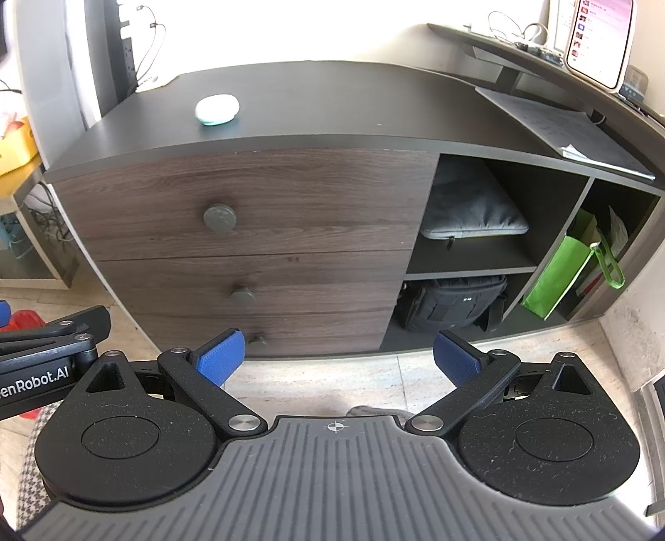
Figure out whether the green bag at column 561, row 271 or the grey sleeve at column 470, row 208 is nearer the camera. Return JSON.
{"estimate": "grey sleeve"}
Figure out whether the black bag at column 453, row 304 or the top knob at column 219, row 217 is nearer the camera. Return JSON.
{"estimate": "top knob"}
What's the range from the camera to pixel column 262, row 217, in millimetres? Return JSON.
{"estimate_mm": 404}
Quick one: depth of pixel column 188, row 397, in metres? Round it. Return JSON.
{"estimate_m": 0.07}
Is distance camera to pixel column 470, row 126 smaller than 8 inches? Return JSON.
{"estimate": false}
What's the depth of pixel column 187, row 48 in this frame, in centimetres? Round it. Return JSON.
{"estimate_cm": 55}
